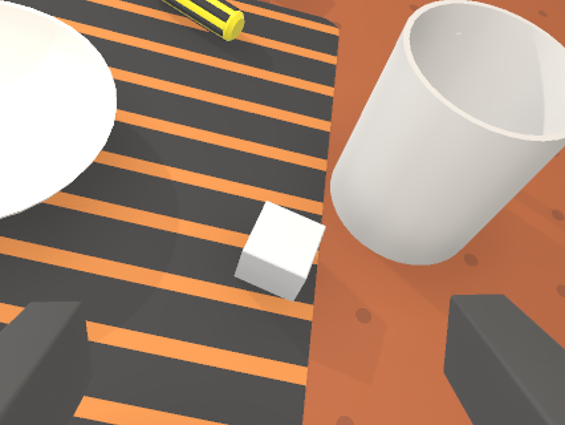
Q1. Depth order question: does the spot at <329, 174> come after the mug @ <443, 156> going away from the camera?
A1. yes

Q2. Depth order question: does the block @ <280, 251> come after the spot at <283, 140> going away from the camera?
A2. no

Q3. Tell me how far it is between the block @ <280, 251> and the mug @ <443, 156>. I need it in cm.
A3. about 8.5 cm

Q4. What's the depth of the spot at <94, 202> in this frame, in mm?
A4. about 282 mm

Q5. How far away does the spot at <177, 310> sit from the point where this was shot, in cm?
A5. about 26.0 cm

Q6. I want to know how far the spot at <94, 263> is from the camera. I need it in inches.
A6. about 10.4 in

